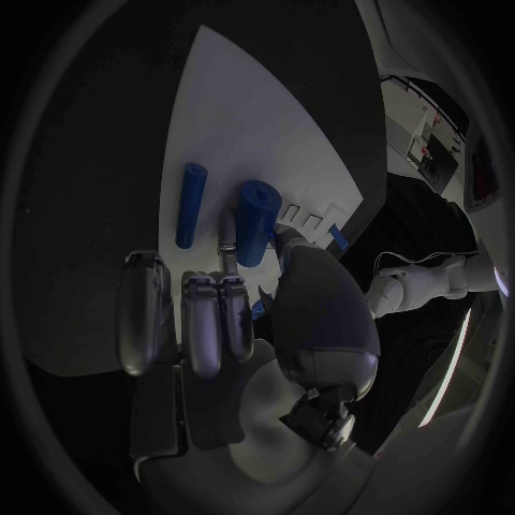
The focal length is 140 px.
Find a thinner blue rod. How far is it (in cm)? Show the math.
Pixel: (189, 205)
Edges: (182, 248), (197, 164)
Span in the image = √((197 - 182)² + (248 - 164)²) = 85 px
Real span ≈ 5.0 cm
Distance = focal length · real span / span in the image = 140 · 5.0 / 85 = 8.2 cm
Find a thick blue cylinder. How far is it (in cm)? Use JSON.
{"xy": [256, 220], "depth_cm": 10.3}
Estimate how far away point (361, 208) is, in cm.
33.0
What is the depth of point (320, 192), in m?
0.177
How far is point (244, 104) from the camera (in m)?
0.072
